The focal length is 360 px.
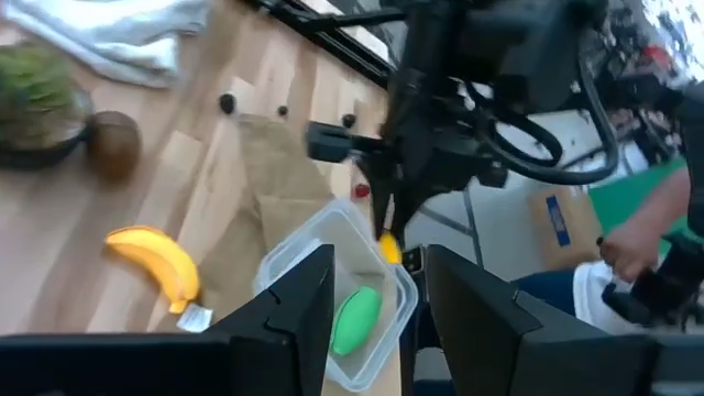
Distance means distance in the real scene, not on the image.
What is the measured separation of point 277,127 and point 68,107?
0.268 meters

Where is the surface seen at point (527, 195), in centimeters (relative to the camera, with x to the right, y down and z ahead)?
(168.0, -5.7, 344.5)

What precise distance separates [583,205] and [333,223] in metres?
3.383

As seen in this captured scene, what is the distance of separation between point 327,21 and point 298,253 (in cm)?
47.8

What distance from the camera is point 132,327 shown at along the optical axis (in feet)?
1.044

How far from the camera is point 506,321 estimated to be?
0.204ft

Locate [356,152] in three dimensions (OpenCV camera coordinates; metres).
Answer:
(0.002, -0.039, 0.285)

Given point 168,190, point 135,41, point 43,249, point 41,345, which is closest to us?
point 41,345

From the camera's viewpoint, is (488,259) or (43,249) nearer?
(43,249)

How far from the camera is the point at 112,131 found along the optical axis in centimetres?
33.7

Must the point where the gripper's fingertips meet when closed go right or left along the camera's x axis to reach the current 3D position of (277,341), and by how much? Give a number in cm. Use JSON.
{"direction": "left", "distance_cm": 2.1}

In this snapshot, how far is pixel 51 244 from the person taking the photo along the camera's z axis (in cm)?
30.9

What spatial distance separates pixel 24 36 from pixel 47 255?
0.810 ft

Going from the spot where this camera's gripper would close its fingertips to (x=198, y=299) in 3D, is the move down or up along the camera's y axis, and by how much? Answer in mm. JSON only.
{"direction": "down", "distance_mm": 81}

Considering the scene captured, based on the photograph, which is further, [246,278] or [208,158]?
[208,158]

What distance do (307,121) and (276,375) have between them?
57.2 cm

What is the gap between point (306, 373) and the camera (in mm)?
68

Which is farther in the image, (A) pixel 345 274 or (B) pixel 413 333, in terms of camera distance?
(B) pixel 413 333

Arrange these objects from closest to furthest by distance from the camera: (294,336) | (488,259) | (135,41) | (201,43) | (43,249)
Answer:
(294,336) → (43,249) → (135,41) → (201,43) → (488,259)

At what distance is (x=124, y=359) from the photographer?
0.034m

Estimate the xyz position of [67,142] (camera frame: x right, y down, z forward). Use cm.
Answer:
(-24.7, -5.1, 30.3)

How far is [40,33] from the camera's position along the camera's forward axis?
38.1 cm

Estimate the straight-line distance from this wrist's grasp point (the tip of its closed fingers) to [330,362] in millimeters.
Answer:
281

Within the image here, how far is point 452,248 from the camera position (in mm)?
2264

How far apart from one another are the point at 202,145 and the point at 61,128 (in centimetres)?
16.0

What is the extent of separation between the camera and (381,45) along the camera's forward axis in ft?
2.868

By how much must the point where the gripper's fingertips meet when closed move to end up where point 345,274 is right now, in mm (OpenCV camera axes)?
(-22, 82, 383)
